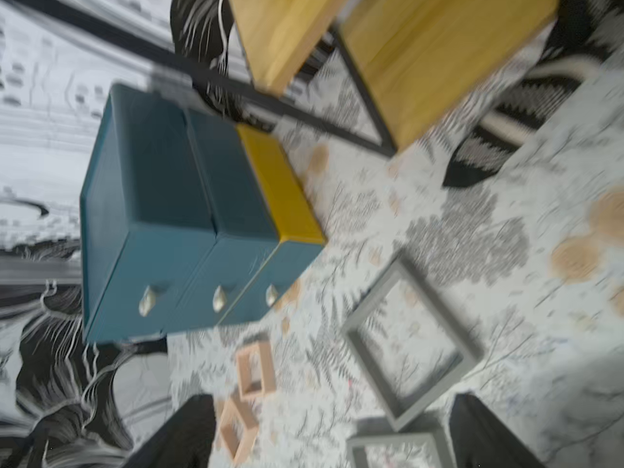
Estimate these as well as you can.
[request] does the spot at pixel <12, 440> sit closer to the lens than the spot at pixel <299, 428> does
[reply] No.
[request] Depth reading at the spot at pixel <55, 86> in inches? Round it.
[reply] 17
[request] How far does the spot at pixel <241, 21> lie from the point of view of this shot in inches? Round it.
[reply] 10
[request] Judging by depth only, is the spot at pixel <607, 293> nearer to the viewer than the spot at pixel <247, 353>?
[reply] Yes.
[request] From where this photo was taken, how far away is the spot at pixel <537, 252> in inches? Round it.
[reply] 10
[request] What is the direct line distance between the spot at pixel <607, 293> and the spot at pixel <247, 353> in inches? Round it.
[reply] 18
